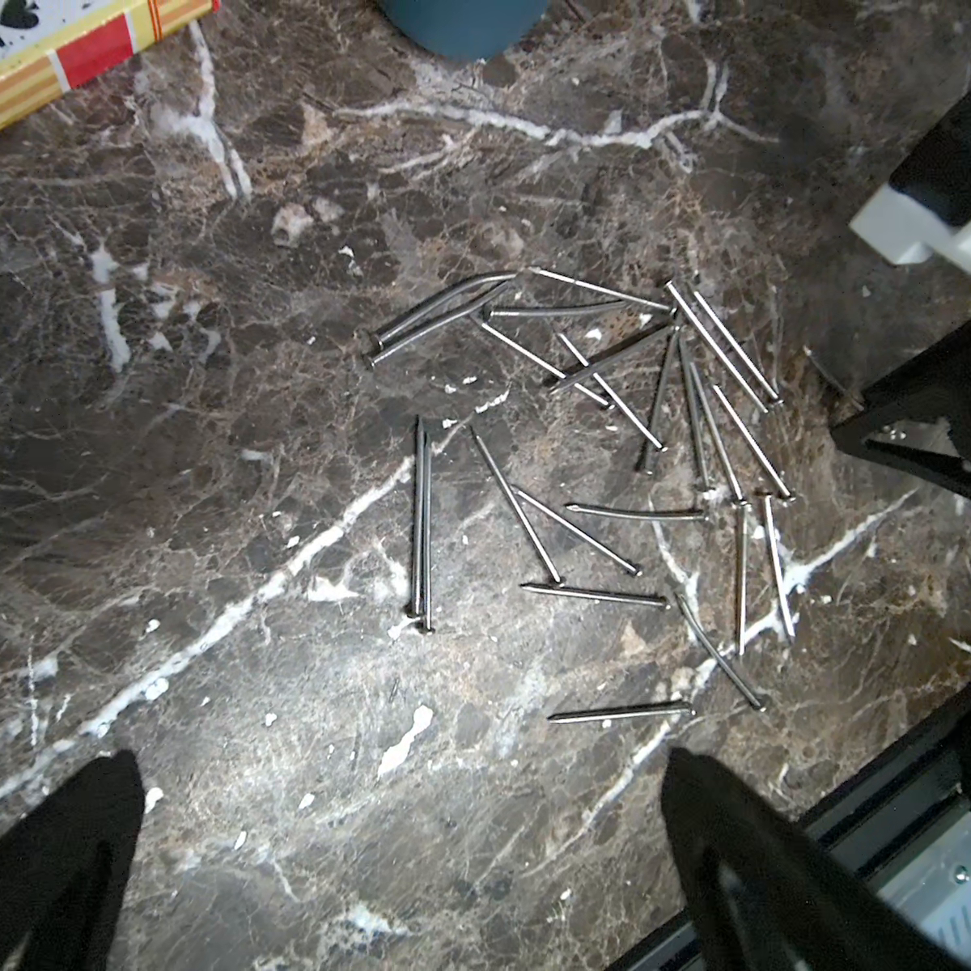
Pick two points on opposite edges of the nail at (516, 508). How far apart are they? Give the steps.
Physical size ≈ 7.5 cm
Opposite edges: (470, 426), (560, 585)
Size in pixels = √((560 - 470)² + (585 - 426)²) = 183 px
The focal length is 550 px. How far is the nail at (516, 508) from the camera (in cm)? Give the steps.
Depth = focal length × physical size / size in pixels = 550 × 7.5 / 183 = 22.5 cm
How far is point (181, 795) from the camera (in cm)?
19.4
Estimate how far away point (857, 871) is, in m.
0.29
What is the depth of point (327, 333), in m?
0.21
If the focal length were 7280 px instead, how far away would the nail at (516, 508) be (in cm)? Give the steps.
Depth = focal length × physical size / size in pixels = 7280 × 7.5 / 183 = 298.4 cm
